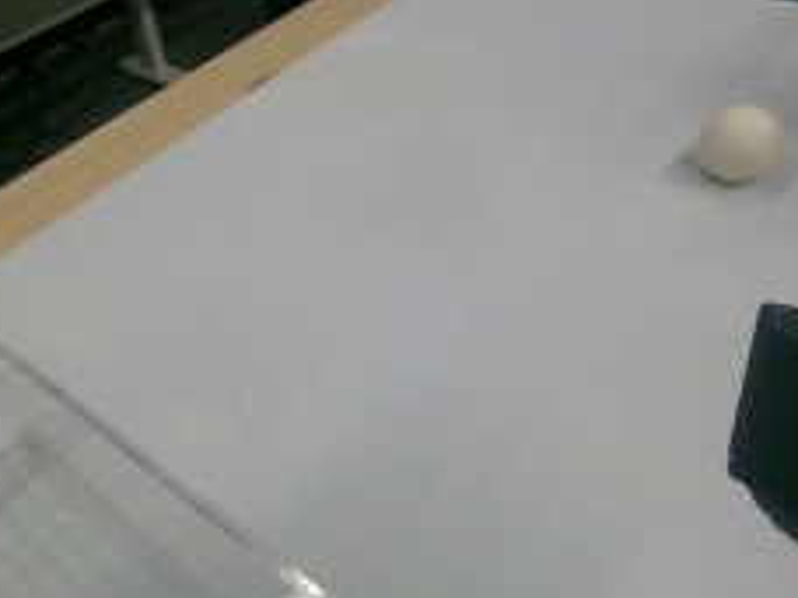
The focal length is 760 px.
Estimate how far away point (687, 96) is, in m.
0.47
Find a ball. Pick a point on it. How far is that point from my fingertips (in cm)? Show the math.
Where the fingertips would meet: pixel (358, 326), depth ≈ 11.4 cm
Ball: pixel (740, 141), depth ≈ 38.4 cm
Ahead = object depth − fingertip depth = 38.4 − 11.4 = 27.0 cm
Right of the fingertips ≈ 21.7 cm
Down from the fingertips ≈ -7.6 cm
Total distance = √(ahead² + right² + down²) = √(27.0² + 21.7² + (-7.6)²) = 35.5 cm
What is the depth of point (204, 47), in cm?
222.1
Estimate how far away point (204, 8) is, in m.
2.41
